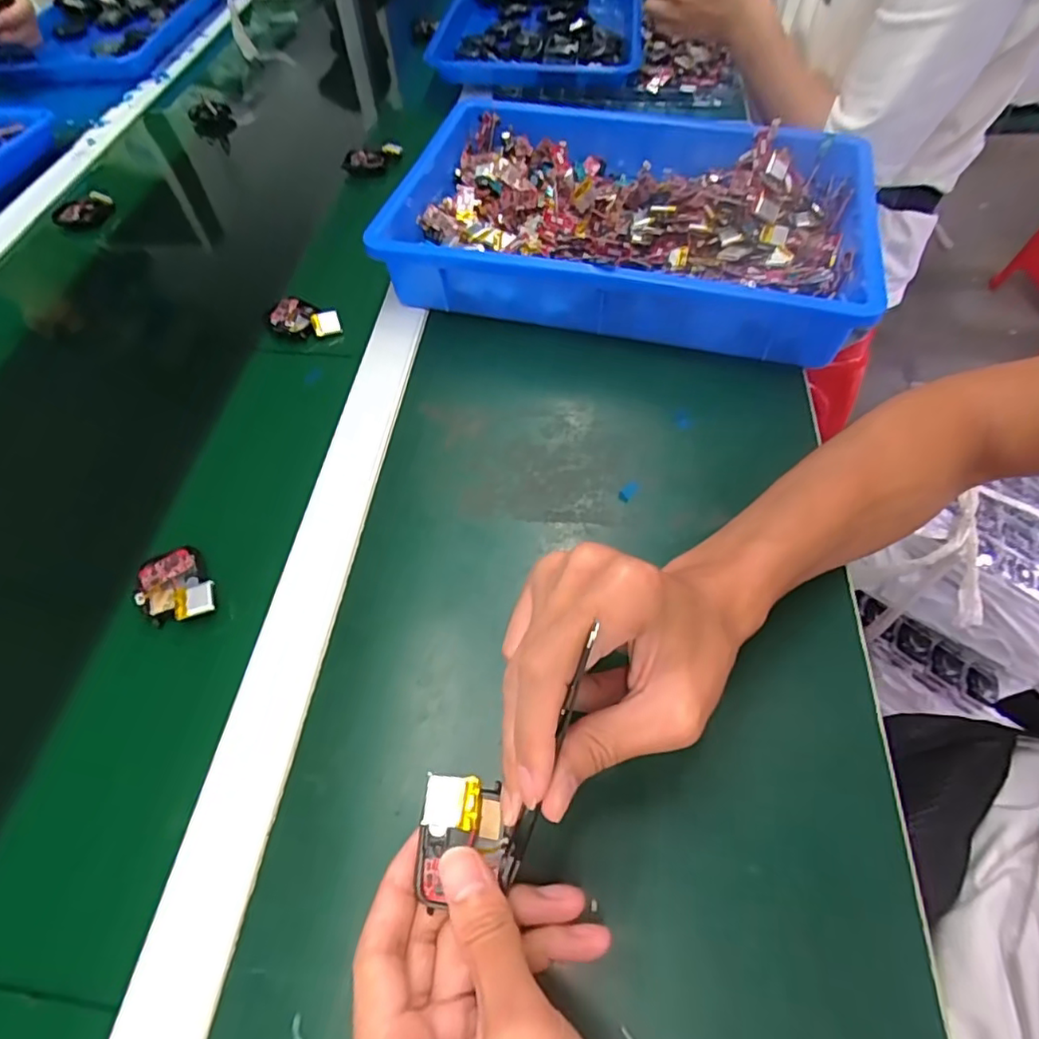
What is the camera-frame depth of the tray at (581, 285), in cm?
49.9
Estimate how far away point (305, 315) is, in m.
0.481
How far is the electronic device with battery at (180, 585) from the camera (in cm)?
35.1
